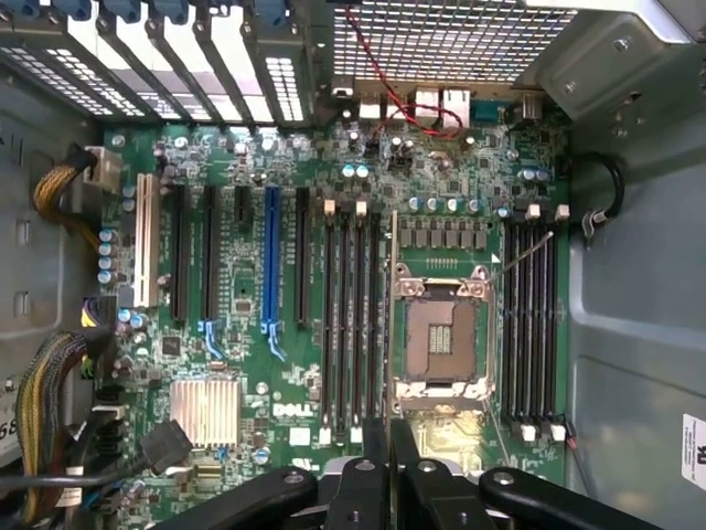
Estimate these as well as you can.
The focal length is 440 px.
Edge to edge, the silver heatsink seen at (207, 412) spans 1.8 inches.
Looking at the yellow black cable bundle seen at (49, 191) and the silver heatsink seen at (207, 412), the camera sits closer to the yellow black cable bundle.
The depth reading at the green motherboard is 11.4 inches.
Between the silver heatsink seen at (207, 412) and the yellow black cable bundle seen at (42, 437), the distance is 3.8 inches.
